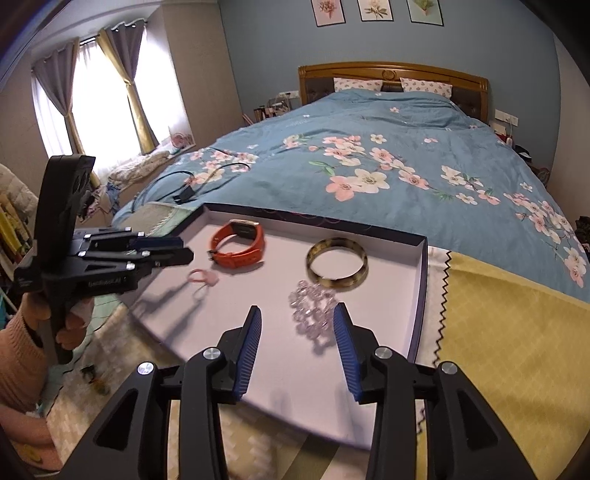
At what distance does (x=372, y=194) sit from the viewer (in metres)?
0.43

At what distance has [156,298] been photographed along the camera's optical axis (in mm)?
229

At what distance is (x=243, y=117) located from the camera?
2.50 m

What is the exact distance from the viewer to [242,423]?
12.9cm

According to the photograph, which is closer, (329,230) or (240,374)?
(240,374)

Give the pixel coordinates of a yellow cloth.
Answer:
[497,332]

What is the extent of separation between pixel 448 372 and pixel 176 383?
0.10 metres

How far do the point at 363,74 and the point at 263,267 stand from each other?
2116 millimetres

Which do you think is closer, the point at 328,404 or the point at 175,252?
the point at 328,404

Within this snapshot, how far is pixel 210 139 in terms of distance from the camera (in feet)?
7.33

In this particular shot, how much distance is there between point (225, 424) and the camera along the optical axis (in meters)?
0.13

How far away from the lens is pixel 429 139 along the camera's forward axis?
2.543 feet

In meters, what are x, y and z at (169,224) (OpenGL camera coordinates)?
(-0.222, 0.054, -0.349)

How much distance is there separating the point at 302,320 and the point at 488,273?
196 millimetres

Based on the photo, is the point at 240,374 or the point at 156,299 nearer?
the point at 240,374

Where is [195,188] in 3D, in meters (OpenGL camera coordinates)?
(-0.346, 0.230, -0.703)

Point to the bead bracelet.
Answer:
[313,307]

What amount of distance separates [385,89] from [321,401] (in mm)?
2124

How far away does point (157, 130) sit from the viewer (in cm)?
193.9
